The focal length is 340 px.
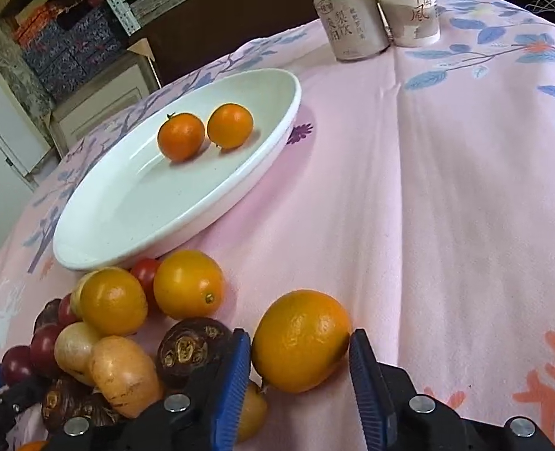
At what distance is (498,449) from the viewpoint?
2.10 inches

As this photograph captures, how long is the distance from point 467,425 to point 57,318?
0.832ft

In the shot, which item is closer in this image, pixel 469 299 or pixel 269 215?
pixel 469 299

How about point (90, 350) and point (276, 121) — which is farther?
point (276, 121)

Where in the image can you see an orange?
[300, 339]

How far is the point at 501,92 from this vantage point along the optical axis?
189 mm

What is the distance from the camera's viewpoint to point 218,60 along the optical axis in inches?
21.51

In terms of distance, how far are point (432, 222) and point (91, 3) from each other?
1654 millimetres

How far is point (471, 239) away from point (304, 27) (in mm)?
495

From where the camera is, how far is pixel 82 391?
0.547 ft

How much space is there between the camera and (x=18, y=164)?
119.9 centimetres

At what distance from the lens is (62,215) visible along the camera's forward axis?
298mm

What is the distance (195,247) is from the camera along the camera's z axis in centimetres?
22.4

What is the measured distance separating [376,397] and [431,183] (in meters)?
0.129

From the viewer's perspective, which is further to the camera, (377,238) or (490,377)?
(377,238)

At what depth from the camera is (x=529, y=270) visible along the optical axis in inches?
4.43

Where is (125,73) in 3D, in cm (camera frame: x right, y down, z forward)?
(-57.8, -57.9, 112.5)

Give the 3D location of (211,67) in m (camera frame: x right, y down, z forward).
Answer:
(-0.113, -0.267, 0.530)
